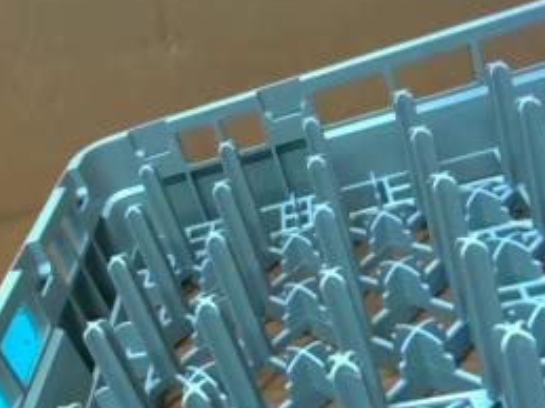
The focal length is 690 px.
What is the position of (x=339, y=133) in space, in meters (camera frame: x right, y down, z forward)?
(0.040, -0.045, 0.453)

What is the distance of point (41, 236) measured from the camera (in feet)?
1.212

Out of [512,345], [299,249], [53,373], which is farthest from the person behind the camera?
[299,249]

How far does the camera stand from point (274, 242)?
1.472ft

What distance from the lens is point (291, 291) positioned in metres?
0.368

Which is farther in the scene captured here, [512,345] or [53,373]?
[53,373]

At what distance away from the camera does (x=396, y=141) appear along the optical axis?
1.477 feet

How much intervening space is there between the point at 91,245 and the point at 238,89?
0.236 meters

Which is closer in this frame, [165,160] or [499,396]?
[499,396]

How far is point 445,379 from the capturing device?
0.315 m

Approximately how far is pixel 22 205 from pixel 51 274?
0.342 m

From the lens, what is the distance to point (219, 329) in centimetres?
29.3

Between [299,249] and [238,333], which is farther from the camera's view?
[299,249]

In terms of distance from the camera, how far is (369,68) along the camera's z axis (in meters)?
0.431

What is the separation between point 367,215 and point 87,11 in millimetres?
307

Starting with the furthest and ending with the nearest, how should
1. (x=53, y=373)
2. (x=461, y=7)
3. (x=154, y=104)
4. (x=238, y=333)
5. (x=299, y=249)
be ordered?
(x=154, y=104) > (x=461, y=7) > (x=299, y=249) > (x=238, y=333) > (x=53, y=373)

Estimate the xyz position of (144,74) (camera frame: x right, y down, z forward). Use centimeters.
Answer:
(-11.5, -11.5, 59.7)

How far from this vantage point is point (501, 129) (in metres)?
0.402

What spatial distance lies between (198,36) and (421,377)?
36.4 centimetres

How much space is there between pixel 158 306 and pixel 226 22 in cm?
25.7

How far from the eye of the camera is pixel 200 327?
0.957ft

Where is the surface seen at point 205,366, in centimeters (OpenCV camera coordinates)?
(-3.7, 8.7, 36.2)

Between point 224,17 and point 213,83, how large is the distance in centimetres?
5.8
